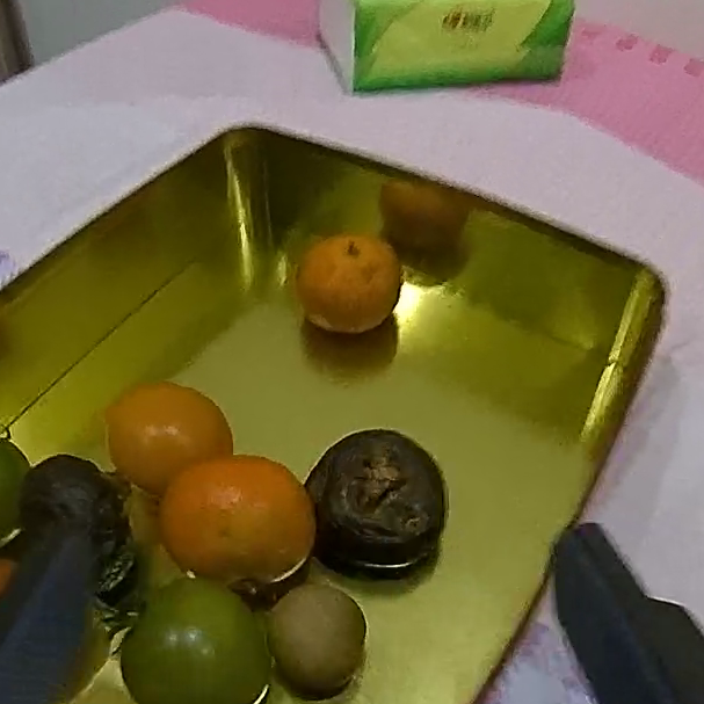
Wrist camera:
For the slowest grab of the tangerine at pixel (161, 429), should the gripper parked at the right or left edge of the picture be used?
right
Is it false that the orange at pixel (232, 517) sits right of the photo's centre?
yes
